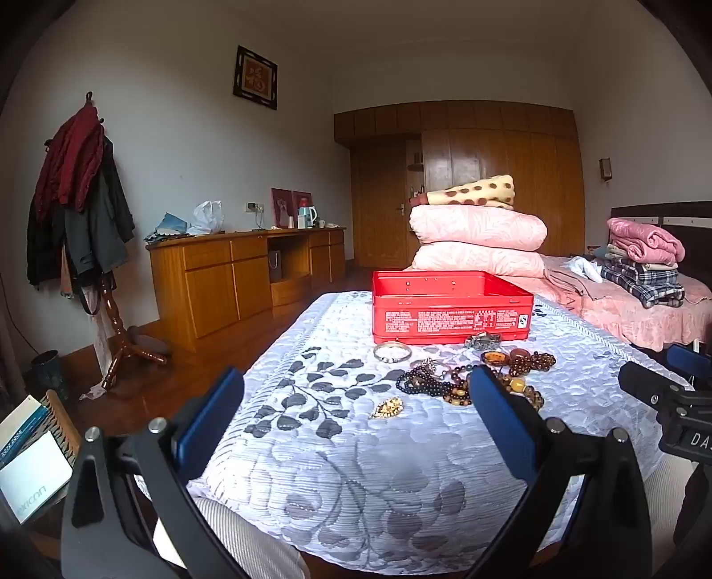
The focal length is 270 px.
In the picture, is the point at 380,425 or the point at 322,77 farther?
the point at 322,77

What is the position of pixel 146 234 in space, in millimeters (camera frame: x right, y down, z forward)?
(-1435, -395, 1428)

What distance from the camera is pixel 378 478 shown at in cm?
15.2

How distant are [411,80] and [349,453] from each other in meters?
4.490

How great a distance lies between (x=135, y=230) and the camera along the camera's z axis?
1.334m

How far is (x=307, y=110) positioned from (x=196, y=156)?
6.527 ft

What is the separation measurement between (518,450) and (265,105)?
3220 mm

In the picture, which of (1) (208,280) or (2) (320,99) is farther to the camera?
(2) (320,99)

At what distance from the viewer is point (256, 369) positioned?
307 millimetres

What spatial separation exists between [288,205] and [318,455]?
3068 mm

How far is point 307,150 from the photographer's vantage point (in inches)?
125.28

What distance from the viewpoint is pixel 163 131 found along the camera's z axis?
53.84 inches

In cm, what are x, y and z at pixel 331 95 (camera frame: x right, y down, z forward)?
(-40.9, -315.1, 355.8)

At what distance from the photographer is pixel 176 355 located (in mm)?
1385

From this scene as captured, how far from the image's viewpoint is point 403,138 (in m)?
3.613

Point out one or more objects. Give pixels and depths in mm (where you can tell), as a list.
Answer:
- coat rack (112, 316)
- wooden cabinet (240, 276): 1773 mm
- open red tin box (452, 307): 353 mm
- silver bangle (392, 351)
- gold leaf brooch (387, 408): 229 mm

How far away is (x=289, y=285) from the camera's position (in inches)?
88.02

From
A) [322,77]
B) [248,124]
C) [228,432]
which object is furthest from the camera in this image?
[322,77]
